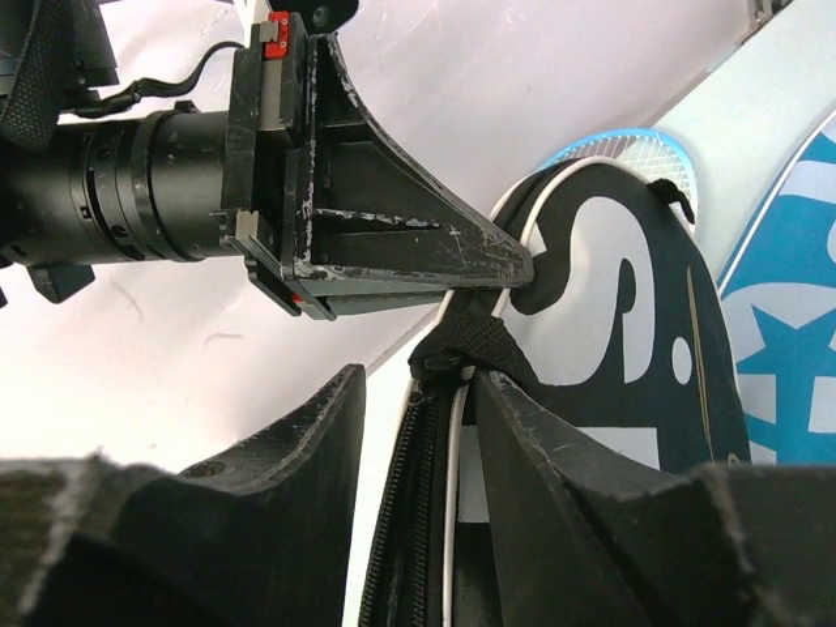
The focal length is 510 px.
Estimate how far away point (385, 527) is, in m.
0.15
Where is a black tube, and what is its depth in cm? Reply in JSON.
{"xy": [126, 190], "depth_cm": 18.1}
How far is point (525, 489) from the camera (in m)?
0.07
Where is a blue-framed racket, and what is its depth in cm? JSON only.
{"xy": [651, 153], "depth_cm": 44.5}
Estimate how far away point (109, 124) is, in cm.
18.6
